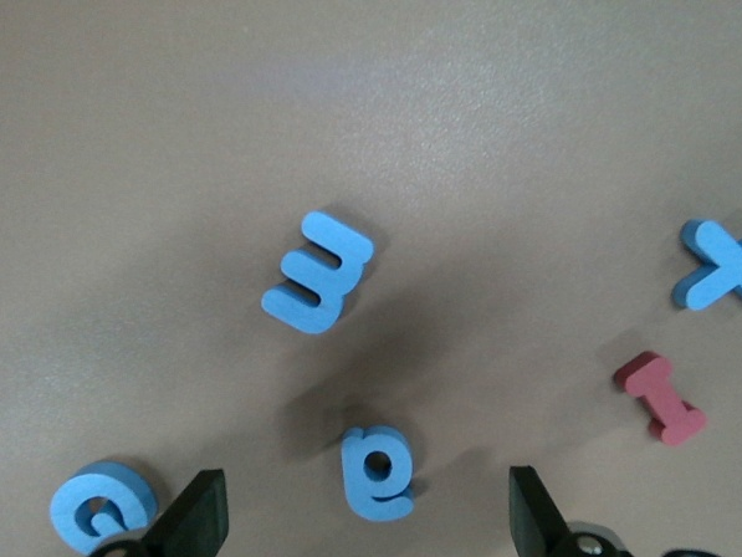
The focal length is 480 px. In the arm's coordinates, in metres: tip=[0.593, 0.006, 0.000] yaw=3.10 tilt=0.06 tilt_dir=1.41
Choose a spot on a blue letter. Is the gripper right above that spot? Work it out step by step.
Blue letter: pixel (377, 471)
Spot straight below the gripper: (368, 473)
Gap right in the image ≈ 0.003 m
Gap up in the image ≈ -0.003 m
Image right, in the arm's axes = (cos(yaw), sin(yaw)) = (cos(3.10), sin(3.10)) = (-0.999, 0.042)
Image up, in the arm's axes = (-sin(yaw), cos(yaw)) = (-0.042, -0.999)
Move = gap right · image right + gap up · image up = 0.003 · (-0.999, 0.042) + (-0.003) · (-0.042, -0.999) = (-0.003, 0.003) m
New position = tip + move = (0.593, 0.006) + (-0.003, 0.003) = (0.590, 0.009) m
Distance to move = √((-0.003)² + 0.003²) = 0.004 m
Lined up (within 0.02 m)? 0.004 < 0.02, so yes
